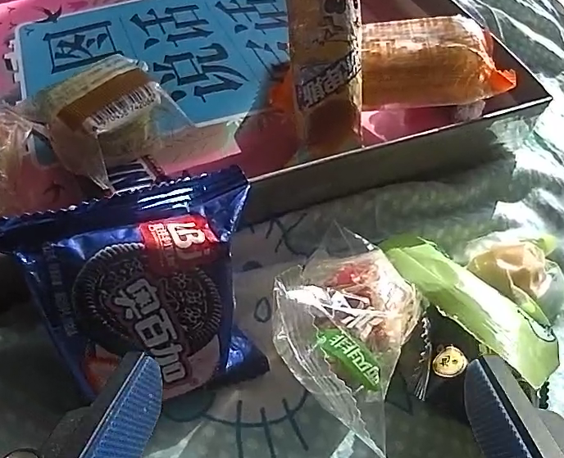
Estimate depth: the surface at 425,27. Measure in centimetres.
I'd say 21.4 centimetres.

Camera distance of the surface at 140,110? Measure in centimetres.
Approximately 15.7 centimetres.

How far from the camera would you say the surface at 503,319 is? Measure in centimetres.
Its depth is about 15.3 centimetres.

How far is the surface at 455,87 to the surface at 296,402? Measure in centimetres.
It comes to 14.4 centimetres.

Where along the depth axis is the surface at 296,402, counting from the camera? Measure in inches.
That's 6.1 inches.

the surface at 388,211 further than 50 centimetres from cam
No.

